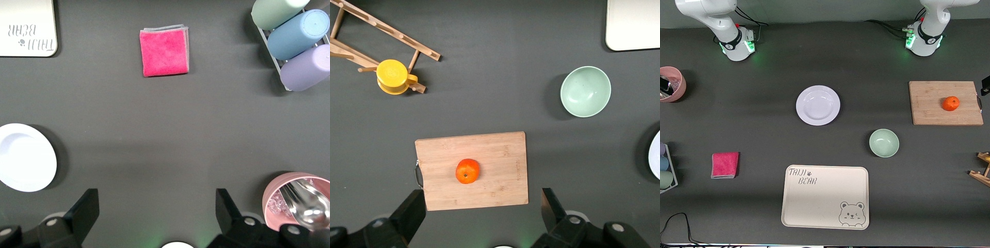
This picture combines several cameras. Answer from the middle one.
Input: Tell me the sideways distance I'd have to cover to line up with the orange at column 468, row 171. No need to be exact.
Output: 7 centimetres to the left
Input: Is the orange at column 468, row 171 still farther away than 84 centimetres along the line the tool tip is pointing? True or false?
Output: false
